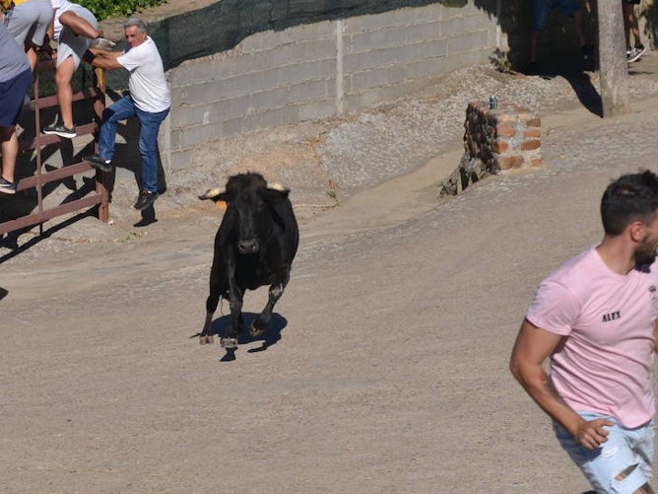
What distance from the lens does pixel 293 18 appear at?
18.8 m

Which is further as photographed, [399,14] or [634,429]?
[399,14]

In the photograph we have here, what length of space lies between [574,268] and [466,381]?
410 centimetres

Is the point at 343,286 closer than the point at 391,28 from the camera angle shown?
Yes

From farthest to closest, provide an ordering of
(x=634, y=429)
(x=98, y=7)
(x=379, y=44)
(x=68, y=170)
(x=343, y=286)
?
(x=98, y=7) > (x=379, y=44) > (x=68, y=170) > (x=343, y=286) > (x=634, y=429)

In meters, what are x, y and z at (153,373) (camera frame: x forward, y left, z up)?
(10.53, 1.22, -0.87)

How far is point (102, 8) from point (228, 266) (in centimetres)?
2346

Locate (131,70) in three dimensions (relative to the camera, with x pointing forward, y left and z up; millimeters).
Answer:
(15390, 1992, 1778)

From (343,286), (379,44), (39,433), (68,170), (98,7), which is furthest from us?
(98,7)

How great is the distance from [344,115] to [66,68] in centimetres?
541

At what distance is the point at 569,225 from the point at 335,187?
5.04 m

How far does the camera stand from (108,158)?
15810 mm

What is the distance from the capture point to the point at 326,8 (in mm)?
19378

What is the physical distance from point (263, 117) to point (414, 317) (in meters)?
7.49

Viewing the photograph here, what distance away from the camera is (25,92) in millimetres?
14420

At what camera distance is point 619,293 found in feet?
17.9

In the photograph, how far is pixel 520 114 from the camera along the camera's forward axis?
15.8m

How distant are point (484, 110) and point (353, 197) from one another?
200 centimetres

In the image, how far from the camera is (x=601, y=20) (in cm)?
1956

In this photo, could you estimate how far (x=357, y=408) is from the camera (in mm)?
9259

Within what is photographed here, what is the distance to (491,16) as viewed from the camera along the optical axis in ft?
73.4

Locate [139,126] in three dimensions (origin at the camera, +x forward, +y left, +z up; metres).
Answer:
(16.48, 2.05, 1.30)

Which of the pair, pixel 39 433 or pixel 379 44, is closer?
pixel 39 433
